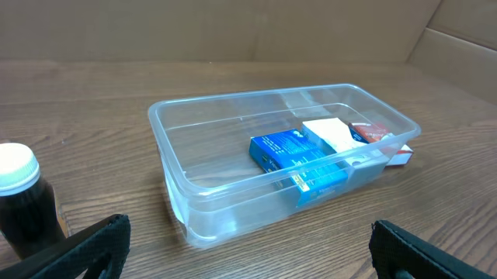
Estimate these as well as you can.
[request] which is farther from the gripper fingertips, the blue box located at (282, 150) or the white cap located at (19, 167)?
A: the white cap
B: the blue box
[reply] B
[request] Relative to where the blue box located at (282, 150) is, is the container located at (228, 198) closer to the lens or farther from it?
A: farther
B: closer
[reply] B
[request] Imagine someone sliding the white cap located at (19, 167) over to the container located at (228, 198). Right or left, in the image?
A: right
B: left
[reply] A
